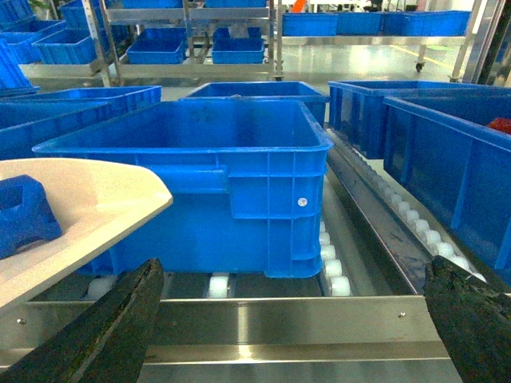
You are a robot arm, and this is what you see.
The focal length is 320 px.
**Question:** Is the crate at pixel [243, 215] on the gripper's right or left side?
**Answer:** Left for the crate at pixel [243, 215].

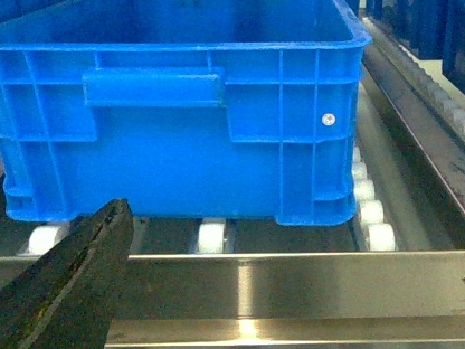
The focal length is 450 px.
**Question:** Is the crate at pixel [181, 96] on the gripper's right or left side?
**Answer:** Left for the crate at pixel [181, 96].

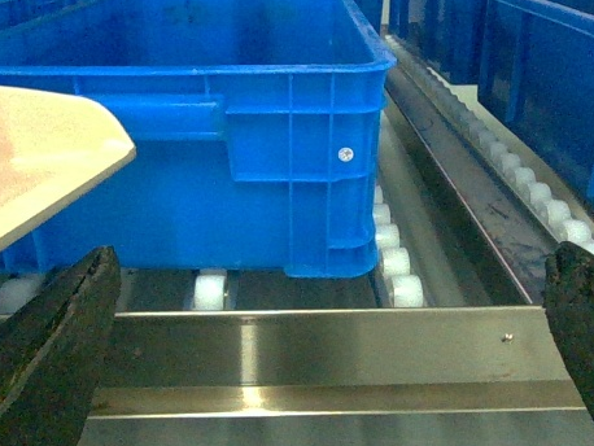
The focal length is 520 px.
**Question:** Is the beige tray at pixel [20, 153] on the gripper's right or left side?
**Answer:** Left for the beige tray at pixel [20, 153].

